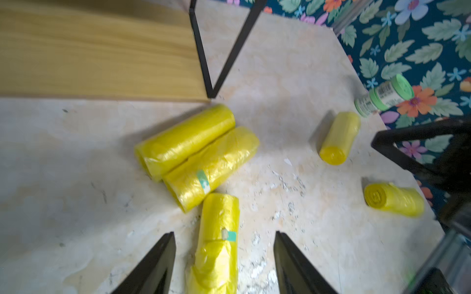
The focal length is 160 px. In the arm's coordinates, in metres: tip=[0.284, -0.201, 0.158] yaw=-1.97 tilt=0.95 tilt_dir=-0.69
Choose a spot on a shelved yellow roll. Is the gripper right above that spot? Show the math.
Shelved yellow roll: pixel (386, 197)
Going straight down, the gripper lands at: (187, 233)
Offset right in the picture ≈ 0.399 m
Offset up in the picture ≈ 0.061 m
Picture right, in the arm's axes = (cos(yaw), sin(yaw)) = (cos(-1.97), sin(-1.97)) = (-0.389, -0.921)
Picture up, in the arm's axes = (-sin(yaw), cos(yaw)) = (0.921, -0.389)
Move = offset right × picture right + offset up × picture up = 0.399 × (-0.389, -0.921) + 0.061 × (0.921, -0.389) = (-0.099, -0.391) m
Target = tip + move = (0.284, -0.201) + (-0.099, -0.391) = (0.185, -0.592) m
Distance to move = √((-0.099)² + (-0.391)²) = 0.403 m
Lined up (within 0.02 m)? 0.403 ≥ 0.02, so no
